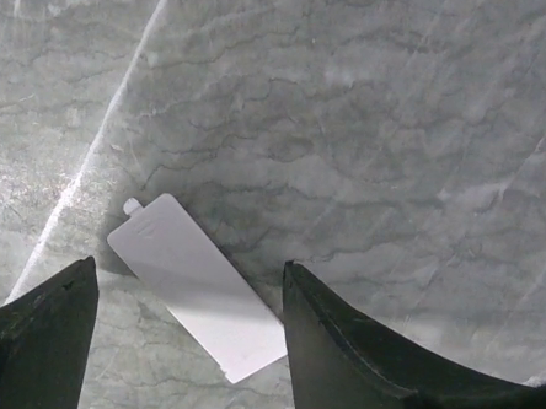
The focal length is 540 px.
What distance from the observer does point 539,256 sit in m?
0.152

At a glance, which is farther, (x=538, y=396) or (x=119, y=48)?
(x=119, y=48)

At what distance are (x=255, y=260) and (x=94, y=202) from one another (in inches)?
1.91

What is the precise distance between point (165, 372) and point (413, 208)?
91mm

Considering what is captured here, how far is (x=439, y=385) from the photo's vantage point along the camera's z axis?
2.76 inches

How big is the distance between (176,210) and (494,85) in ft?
0.281

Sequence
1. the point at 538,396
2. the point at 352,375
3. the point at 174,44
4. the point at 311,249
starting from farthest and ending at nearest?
the point at 311,249 > the point at 174,44 > the point at 352,375 > the point at 538,396

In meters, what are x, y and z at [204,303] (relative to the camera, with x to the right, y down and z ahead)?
(-0.020, 0.029, 0.156)

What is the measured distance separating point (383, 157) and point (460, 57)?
29 mm

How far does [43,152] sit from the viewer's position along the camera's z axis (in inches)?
5.49

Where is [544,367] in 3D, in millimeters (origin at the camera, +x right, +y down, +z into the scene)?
(79, 48, 166)

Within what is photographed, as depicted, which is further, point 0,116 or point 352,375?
point 0,116

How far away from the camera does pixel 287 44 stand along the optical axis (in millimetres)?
130

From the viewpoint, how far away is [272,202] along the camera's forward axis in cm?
14.6

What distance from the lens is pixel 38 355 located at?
0.312 ft

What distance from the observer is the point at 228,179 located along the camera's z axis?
5.63 inches

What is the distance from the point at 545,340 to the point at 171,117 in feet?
0.405

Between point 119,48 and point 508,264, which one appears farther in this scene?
point 508,264

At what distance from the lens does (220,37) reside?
0.129m

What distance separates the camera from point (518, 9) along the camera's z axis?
12.8 centimetres

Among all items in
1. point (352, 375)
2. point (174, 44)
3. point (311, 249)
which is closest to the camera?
point (352, 375)

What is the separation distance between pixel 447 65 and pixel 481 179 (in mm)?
31

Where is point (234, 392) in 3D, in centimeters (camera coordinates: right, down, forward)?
(-1.3, 6.0, 17.0)
